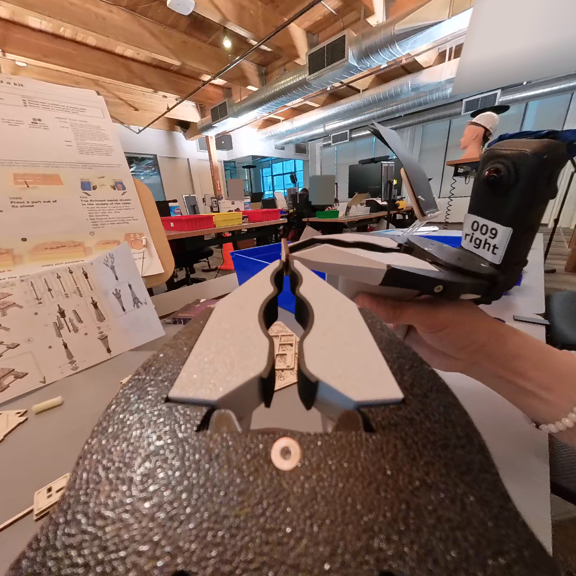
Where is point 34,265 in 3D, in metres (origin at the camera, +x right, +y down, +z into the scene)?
(-0.402, -0.036, 0.384)

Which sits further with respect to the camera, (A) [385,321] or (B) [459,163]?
(B) [459,163]

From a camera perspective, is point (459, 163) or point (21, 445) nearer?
point (21, 445)

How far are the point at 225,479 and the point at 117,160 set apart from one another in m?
0.63

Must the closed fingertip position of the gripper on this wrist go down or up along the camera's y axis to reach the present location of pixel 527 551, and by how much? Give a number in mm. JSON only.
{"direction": "down", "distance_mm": 60}

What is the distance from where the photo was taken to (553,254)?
3.52m

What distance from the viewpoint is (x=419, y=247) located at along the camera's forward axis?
19.5cm

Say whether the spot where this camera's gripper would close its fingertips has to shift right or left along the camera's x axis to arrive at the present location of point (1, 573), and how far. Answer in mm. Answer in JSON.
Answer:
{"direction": "left", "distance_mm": 190}

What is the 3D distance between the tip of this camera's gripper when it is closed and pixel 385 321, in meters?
0.09

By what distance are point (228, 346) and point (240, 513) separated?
4.4 centimetres

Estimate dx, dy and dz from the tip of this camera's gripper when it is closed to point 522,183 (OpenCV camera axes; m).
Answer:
(0.151, -0.053, 0.003)

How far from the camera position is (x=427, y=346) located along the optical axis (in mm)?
202

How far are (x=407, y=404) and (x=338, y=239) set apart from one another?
139 millimetres

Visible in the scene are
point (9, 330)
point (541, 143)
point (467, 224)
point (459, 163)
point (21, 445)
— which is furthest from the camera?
point (459, 163)

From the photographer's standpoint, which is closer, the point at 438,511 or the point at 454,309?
the point at 438,511

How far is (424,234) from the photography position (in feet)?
4.82

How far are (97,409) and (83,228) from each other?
31.9 cm

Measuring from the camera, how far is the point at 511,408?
0.838 ft

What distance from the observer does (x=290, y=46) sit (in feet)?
12.11

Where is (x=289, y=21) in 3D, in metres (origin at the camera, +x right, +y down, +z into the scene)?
(0.012, -3.006, 2.725)

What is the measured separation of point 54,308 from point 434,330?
497 millimetres

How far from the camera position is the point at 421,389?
6.7cm

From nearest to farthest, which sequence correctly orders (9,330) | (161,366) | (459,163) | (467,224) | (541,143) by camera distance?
(161,366)
(541,143)
(467,224)
(9,330)
(459,163)

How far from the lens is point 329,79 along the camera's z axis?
11.406ft

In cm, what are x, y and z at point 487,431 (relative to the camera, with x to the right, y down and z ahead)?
(19.3, 13.9, 23.3)

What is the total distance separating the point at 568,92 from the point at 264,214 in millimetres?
6729

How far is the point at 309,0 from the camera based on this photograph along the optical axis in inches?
126.03
